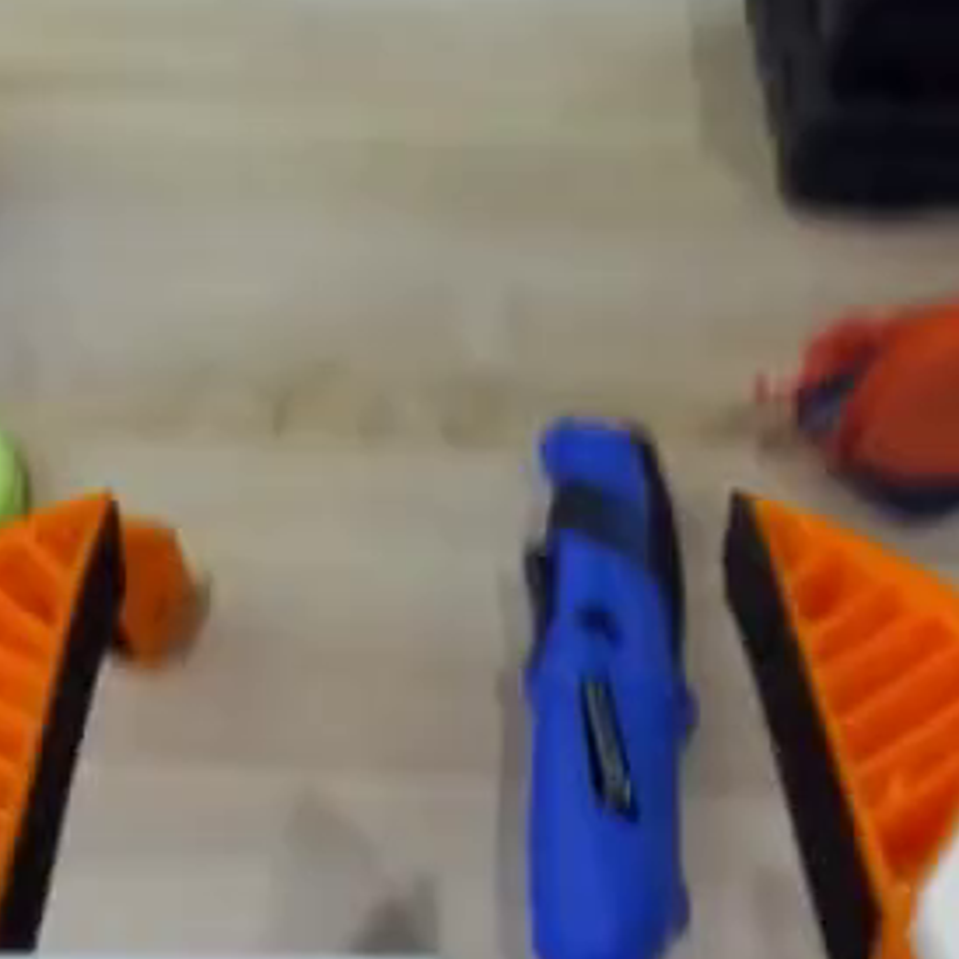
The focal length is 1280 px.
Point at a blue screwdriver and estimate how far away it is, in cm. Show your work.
Location: (603, 677)
Endpoints: (534, 751), (681, 749)
Apparent size = √((681 − 534)² + (751 − 749)²) = 147 px
True size ≈ 4.7 cm
Distance = focal length × true size ÷ apparent size = 1280 × 4.7 ÷ 147 = 40.9 cm
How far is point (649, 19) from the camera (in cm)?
65.6
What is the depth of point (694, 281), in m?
0.554
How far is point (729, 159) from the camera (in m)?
0.597
